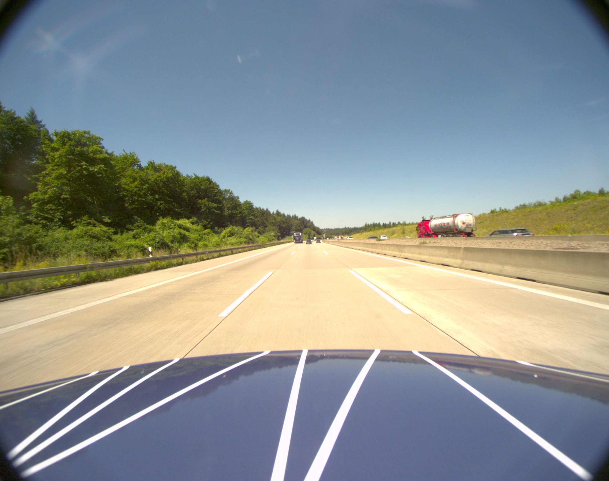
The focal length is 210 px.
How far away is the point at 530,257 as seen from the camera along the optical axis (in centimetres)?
689

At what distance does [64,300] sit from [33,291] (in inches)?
59.4

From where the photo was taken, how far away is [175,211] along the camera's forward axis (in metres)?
44.1

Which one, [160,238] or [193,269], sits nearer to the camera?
[193,269]

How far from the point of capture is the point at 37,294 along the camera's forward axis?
23.1 ft

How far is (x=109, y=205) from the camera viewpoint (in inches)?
1396

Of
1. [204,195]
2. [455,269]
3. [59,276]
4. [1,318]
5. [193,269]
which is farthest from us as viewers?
[204,195]

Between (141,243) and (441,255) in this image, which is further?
(141,243)

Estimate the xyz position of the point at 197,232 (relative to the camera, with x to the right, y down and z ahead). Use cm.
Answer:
(-1610, -158, 3187)

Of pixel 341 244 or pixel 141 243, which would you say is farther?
pixel 341 244

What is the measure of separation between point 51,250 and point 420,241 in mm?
25948

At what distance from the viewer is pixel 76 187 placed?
85.9ft

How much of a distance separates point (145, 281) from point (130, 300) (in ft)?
11.3

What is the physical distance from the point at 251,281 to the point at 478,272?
9.46m

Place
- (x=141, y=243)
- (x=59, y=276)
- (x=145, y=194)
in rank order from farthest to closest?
1. (x=145, y=194)
2. (x=141, y=243)
3. (x=59, y=276)

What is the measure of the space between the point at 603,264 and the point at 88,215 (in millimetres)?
40301

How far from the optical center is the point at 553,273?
6.23 metres

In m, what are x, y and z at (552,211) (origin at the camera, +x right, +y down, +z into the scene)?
(35.90, -4.55, 31.09)

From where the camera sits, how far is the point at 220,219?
5968 centimetres

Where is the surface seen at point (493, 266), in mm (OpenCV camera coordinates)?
(7256, 923, 8282)

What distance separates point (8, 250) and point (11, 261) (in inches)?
28.0

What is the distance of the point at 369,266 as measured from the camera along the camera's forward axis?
38.9 feet

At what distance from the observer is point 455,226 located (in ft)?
99.4
